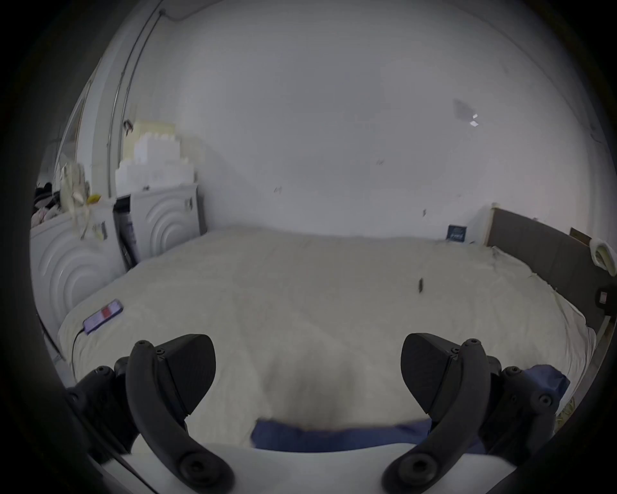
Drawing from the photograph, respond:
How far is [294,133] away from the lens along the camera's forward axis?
1.006 meters

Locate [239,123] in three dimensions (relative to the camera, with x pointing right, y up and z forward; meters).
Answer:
(-0.484, 0.868, 1.018)

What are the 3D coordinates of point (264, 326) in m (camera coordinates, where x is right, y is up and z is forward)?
(-0.104, -0.184, 0.390)

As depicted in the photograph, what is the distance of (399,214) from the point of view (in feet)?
3.518

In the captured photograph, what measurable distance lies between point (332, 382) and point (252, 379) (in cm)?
14.3

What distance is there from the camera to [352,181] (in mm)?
1059

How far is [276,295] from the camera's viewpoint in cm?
50.2

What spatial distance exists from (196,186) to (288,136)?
730mm

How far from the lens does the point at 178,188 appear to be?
92.8 cm

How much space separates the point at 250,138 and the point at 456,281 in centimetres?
139.3

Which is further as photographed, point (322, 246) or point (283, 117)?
point (283, 117)

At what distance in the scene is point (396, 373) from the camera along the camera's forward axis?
0.876ft

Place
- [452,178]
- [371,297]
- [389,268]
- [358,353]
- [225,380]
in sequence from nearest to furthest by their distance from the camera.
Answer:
[225,380], [358,353], [371,297], [389,268], [452,178]

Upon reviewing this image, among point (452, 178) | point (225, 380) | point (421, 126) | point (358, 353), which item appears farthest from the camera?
point (452, 178)

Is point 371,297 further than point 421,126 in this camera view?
No

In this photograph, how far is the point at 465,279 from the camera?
1.832 ft

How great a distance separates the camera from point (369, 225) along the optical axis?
1130mm

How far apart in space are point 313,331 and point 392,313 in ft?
0.717

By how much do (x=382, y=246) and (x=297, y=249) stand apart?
0.451 metres

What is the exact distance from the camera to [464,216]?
0.982 metres

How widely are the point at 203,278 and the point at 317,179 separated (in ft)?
2.816

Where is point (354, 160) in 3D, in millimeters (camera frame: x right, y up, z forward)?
(276, 534, 1012)

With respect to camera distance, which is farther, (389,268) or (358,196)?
(358,196)
